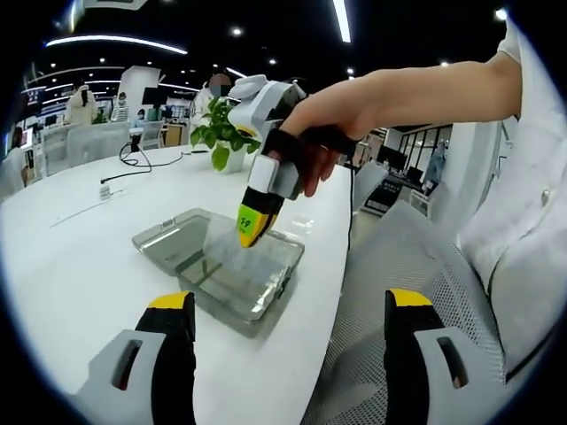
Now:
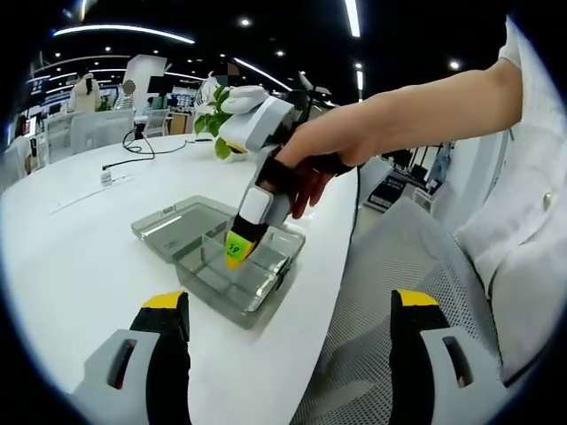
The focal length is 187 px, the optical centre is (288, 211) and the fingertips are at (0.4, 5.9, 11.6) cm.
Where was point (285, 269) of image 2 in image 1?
[286, 278]
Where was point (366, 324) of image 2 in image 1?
[368, 329]
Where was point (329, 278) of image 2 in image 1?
[329, 284]
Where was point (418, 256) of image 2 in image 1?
[417, 259]
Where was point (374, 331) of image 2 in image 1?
[375, 336]
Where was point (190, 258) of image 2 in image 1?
[192, 270]
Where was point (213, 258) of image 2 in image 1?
[214, 269]
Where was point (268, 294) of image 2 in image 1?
[271, 303]
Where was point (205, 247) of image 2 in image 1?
[206, 259]
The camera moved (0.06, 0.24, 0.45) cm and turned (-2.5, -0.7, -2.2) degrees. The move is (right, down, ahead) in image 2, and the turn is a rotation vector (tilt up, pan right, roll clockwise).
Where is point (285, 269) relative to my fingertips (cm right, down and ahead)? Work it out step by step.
Match in image 1: (286, 278)
Lens distortion: small
Corrected for the turn = (286, 278) rotated by (2.5, 0.7, 2.2) degrees = (286, 269)
Parallax in x = 286 − 285 = 1 px, too small to triangulate
Depth ≈ 22.4 cm
Right of the camera ≈ -0.3 cm
Down from the camera ≈ 7.2 cm
Offset = (right, down, depth) − fingertips = (-0.3, 7.2, 22.4) − (0.4, 5.9, 11.6) = (-0.7, 1.3, 10.8) cm
Would closing now pinch that exact spot? no
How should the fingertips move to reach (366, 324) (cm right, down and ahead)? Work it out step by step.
Match in image 1: (368, 329)
Lens distortion: too large to triangulate
Depth ≈ 19.2 cm
Right of the camera ≈ 10.0 cm
Down from the camera ≈ 14.5 cm
Offset = (right, down, depth) − fingertips = (10.0, 14.5, 19.2) − (0.4, 5.9, 11.6) = (9.6, 8.6, 7.6) cm
Would closing now pinch that exact spot? no
